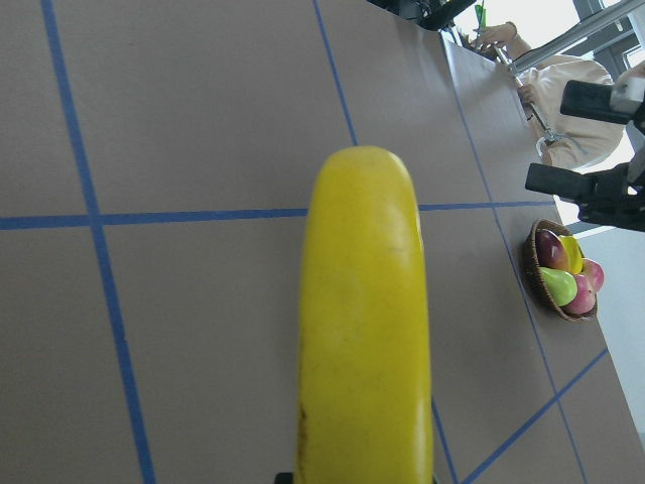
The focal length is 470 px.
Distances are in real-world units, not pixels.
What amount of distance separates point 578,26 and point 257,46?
0.986m

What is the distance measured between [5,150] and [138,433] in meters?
0.248

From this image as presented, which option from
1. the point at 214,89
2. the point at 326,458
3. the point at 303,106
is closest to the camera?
the point at 326,458

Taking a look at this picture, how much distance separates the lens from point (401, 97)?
82.8cm

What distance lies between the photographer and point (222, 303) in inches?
18.21

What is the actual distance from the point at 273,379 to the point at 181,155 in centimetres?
24.8

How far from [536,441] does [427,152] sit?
0.538 meters

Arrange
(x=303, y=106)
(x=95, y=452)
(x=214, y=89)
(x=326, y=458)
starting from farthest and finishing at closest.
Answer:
1. (x=303, y=106)
2. (x=214, y=89)
3. (x=95, y=452)
4. (x=326, y=458)

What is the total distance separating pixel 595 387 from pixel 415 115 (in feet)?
2.455

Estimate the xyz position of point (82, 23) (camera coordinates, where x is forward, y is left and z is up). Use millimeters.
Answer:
(444, 229, 210)

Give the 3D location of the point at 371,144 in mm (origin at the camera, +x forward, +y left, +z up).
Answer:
(721, -75, 153)

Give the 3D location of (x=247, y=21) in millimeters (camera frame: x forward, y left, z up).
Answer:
(605, 97, 288)

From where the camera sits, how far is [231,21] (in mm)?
585

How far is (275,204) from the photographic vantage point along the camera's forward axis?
1.801 feet

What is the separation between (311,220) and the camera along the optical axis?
15.4cm

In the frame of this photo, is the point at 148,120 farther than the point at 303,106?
No

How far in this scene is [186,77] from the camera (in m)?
0.512

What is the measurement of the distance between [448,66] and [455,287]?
51.9 centimetres

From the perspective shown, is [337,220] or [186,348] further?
[186,348]

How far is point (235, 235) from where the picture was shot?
497 millimetres

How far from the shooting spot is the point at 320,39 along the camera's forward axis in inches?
27.85

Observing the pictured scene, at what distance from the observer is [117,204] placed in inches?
16.46

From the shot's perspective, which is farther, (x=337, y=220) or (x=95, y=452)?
(x=95, y=452)
